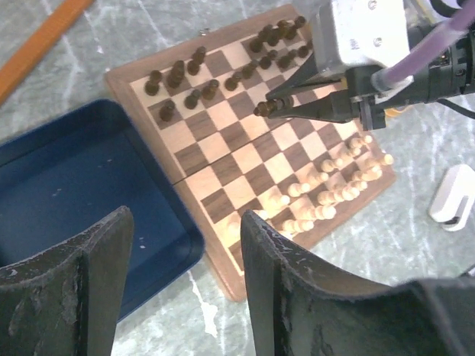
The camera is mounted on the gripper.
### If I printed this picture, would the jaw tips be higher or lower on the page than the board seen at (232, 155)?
The jaw tips are lower in the picture.

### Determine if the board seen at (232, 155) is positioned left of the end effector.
no

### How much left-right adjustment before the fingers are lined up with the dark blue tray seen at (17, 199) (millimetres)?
Maybe 177mm to the left.

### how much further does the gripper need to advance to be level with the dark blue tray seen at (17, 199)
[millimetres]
The dark blue tray seen at (17, 199) is 105mm ahead.

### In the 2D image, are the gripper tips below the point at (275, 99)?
Yes.

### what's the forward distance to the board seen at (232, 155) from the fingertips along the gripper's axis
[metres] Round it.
Around 0.18m forward.

